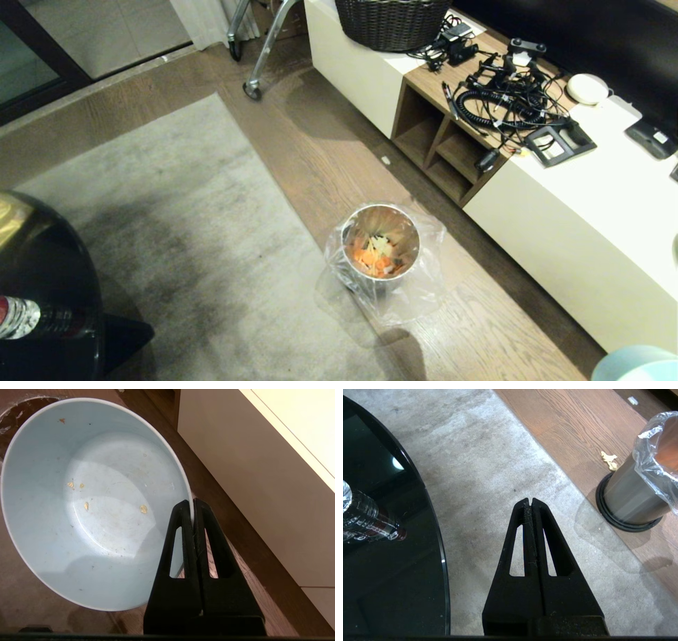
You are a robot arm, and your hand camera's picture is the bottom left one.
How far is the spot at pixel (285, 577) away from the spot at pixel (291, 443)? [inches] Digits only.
19.3
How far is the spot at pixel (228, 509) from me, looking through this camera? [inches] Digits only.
30.0
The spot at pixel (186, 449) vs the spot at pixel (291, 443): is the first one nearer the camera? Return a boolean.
False
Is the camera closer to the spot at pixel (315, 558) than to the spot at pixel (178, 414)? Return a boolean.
True
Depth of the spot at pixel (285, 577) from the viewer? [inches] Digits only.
27.5
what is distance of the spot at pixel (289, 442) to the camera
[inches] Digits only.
14.3
